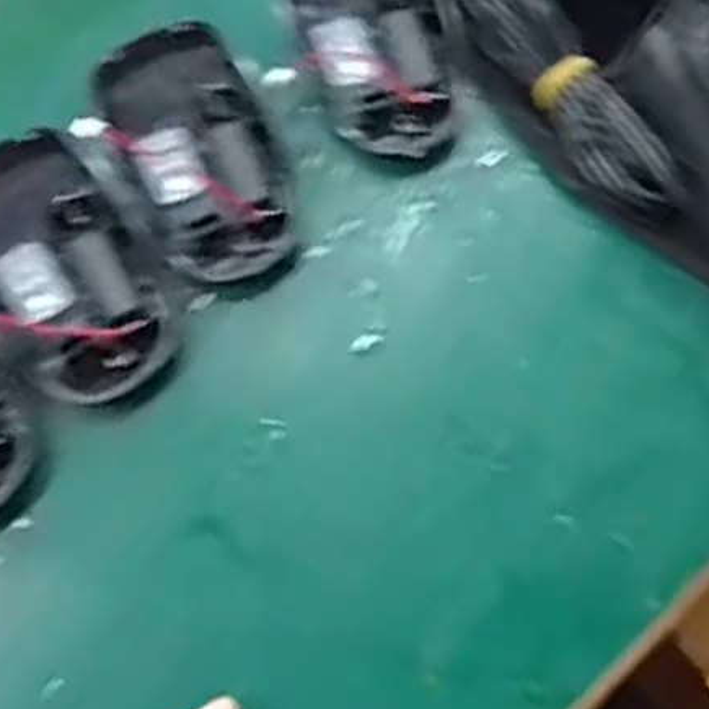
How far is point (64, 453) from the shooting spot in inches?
14.62

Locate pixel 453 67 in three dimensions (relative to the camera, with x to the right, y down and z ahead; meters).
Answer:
(0.037, -0.107, 0.387)

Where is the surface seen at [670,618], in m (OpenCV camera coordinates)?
(0.101, 0.082, 0.348)

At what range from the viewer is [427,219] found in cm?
39.2

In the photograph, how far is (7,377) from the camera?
369 millimetres

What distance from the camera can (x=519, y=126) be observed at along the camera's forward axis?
0.386 meters

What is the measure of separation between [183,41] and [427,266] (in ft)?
0.424

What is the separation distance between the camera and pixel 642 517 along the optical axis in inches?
14.05

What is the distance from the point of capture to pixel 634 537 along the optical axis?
0.355 metres

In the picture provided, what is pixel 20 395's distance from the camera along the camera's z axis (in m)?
0.368

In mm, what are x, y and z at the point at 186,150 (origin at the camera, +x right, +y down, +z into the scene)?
(-61, -76, 395)

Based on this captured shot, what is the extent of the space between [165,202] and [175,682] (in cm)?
16.0

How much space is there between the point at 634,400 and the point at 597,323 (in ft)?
0.098

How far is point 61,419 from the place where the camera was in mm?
369

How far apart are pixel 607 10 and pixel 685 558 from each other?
0.191 meters

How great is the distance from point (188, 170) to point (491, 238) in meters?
0.114

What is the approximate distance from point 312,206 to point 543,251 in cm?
8.6

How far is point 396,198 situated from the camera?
1.288 feet
